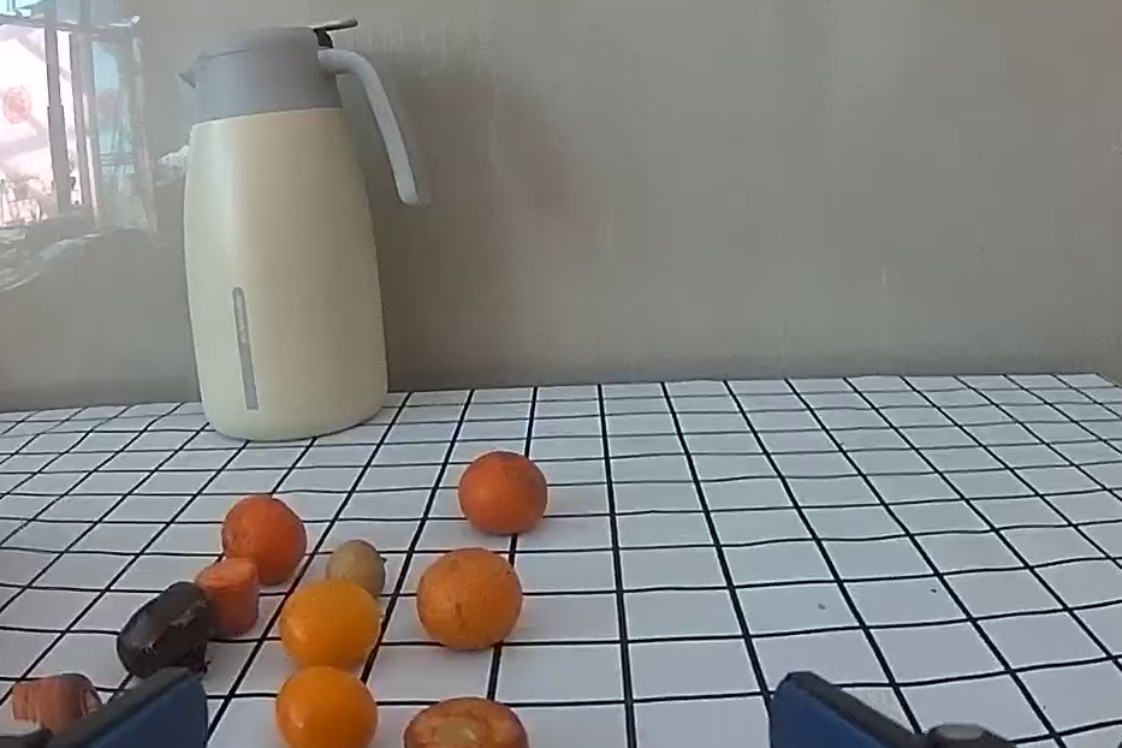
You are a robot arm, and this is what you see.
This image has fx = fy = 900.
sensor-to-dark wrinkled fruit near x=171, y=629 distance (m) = 0.302
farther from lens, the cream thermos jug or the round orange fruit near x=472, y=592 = cream thermos jug
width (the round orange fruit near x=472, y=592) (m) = 0.038
